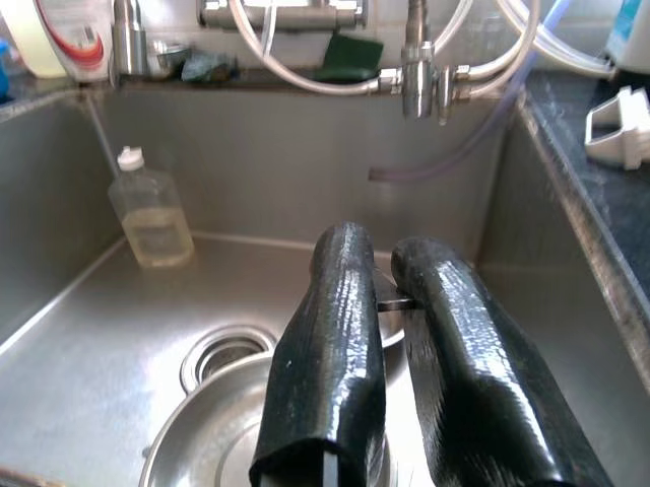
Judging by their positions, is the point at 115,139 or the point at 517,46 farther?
the point at 115,139

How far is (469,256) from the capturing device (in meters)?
0.50

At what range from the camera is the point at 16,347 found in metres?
0.46

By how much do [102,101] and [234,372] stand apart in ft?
1.29

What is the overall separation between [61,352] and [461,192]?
0.49m

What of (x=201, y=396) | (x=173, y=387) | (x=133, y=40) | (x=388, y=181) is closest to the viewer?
(x=133, y=40)

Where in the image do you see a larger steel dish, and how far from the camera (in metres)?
(208,435), 0.356 metres

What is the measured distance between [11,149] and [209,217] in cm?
24.0

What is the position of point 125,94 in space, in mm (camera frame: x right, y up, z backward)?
(-253, 177, -512)

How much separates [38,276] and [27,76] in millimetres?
270

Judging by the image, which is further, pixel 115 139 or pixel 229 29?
pixel 115 139

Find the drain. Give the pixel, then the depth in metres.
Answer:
[224,351], 0.455 metres

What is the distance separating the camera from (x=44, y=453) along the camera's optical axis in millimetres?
368

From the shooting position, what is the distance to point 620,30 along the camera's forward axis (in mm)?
339

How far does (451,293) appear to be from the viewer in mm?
68

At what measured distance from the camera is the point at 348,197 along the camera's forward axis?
0.52m

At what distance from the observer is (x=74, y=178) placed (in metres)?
0.52

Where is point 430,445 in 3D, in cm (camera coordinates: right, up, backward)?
(1.7, -3.5, -6.7)

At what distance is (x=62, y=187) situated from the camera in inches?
19.90
